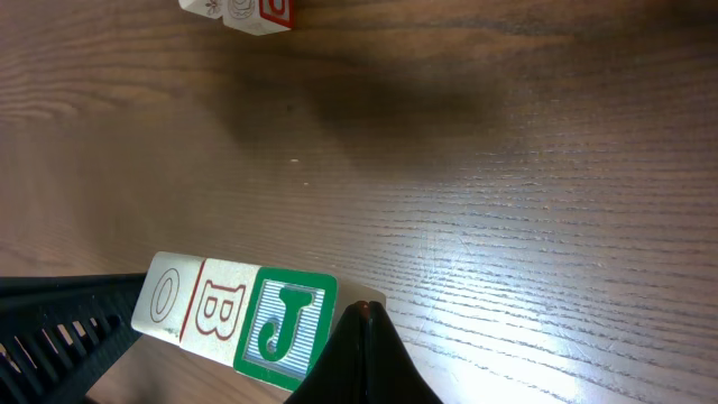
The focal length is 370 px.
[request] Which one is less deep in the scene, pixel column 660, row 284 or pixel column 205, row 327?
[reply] Pixel column 205, row 327.
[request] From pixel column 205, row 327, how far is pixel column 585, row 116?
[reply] 17.7 centimetres.
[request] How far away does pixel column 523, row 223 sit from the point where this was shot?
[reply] 18.4 centimetres.
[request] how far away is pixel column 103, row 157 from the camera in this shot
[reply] 38.0 centimetres.
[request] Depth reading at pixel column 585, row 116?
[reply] 16.4 centimetres.
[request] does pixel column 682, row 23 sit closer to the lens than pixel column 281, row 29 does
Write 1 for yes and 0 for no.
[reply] 1
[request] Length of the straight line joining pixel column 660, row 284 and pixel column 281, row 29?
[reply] 24.7 centimetres.
